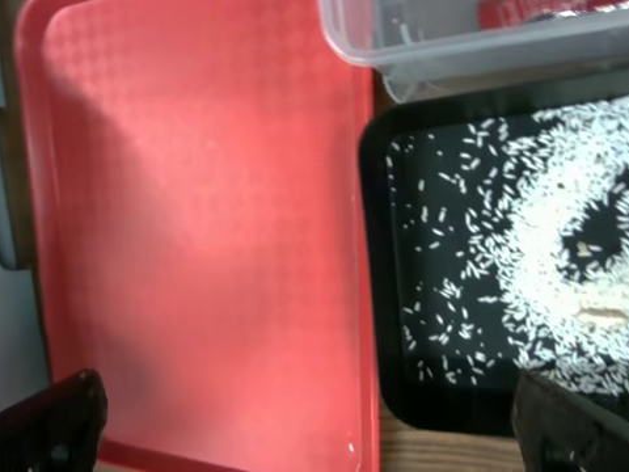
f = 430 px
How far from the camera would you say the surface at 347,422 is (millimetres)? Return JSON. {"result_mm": 307}
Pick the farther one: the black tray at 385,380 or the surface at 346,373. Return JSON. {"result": "surface at 346,373"}
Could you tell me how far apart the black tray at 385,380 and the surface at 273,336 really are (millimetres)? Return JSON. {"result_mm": 96}
